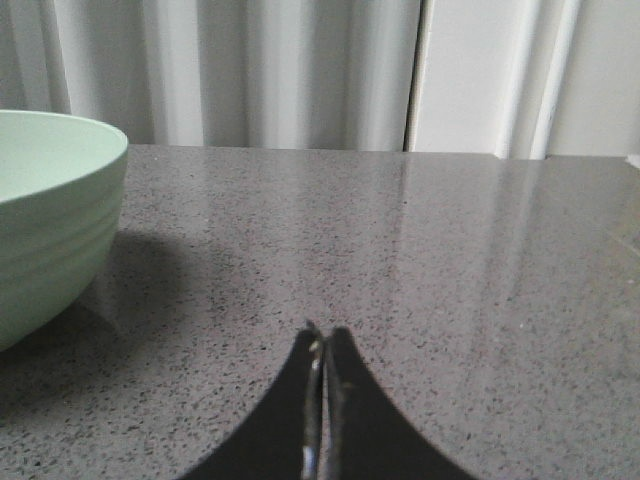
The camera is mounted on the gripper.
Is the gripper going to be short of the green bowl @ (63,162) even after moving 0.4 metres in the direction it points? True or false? false
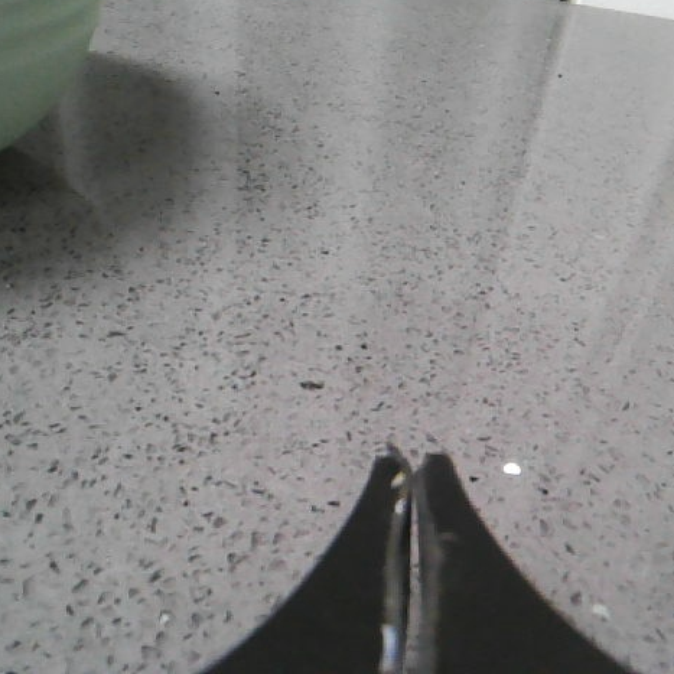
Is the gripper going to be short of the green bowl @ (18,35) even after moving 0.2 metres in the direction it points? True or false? false
